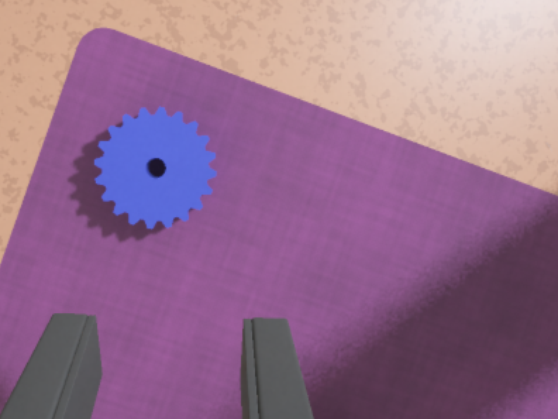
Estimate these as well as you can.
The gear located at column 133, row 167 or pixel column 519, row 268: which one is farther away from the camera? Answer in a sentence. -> Comparing how far the gear located at column 133, row 167 and pixel column 519, row 268 are from the camera, the farther is pixel column 519, row 268.
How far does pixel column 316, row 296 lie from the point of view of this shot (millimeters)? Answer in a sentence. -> The camera is separated from pixel column 316, row 296 by 258 millimeters.
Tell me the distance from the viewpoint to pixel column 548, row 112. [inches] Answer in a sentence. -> Seen from the camera, pixel column 548, row 112 lies at a depth of 10.7 inches.
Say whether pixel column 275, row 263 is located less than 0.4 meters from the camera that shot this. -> Yep.
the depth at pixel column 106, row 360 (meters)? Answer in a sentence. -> Along the camera's viewing axis, pixel column 106, row 360 is 0.241 meters out.
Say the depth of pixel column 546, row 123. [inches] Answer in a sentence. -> The range from the camera to pixel column 546, row 123 is 10.7 inches.
